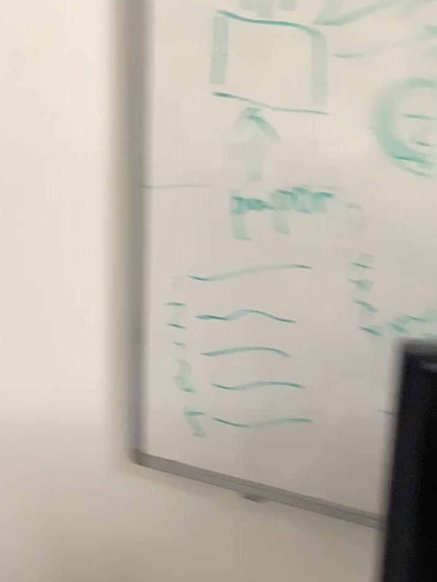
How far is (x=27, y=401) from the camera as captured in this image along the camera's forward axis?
46.5 inches

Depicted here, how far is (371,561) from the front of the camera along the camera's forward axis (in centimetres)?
104

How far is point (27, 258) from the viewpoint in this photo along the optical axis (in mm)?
1118

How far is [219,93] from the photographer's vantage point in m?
0.95

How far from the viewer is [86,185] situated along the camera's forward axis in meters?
1.06

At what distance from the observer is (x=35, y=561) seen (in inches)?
49.5

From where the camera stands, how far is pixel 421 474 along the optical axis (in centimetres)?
68

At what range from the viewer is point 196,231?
100 centimetres

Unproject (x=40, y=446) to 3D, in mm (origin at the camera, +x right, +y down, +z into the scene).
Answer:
(-219, 192, 1194)

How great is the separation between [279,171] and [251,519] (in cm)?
40

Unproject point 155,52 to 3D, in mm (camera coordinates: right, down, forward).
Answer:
(-62, -238, 960)

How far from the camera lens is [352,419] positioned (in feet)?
3.29

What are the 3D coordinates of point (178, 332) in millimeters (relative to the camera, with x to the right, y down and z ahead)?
(-43, 44, 1045)
